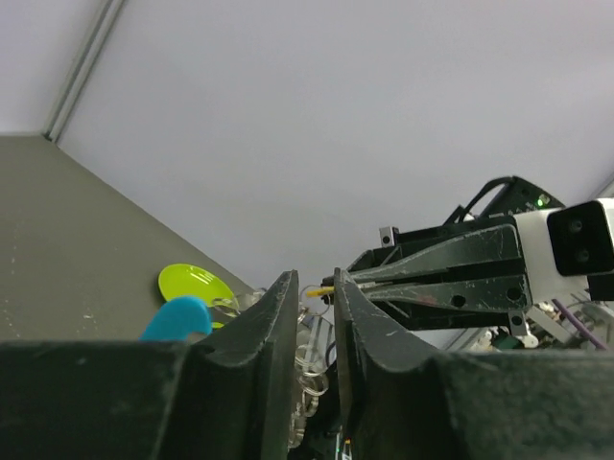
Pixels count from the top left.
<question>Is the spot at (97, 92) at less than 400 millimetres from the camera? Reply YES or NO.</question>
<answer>NO</answer>
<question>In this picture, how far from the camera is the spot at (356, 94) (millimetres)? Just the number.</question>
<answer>744</answer>
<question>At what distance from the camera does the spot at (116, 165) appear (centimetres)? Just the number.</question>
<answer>84.0</answer>
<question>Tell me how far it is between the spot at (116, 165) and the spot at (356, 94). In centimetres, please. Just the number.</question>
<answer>55.2</answer>
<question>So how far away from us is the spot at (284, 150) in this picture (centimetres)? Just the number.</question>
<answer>78.8</answer>
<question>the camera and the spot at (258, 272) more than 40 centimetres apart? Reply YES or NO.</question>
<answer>YES</answer>
